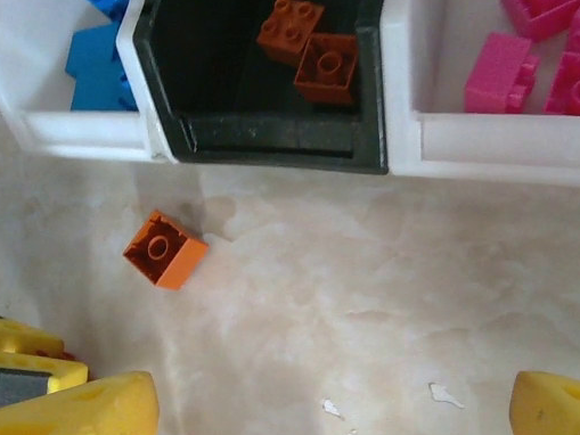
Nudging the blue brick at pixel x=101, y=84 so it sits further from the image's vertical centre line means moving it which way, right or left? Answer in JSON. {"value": "left"}
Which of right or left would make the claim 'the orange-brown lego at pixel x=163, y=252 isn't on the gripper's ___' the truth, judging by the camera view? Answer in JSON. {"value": "right"}
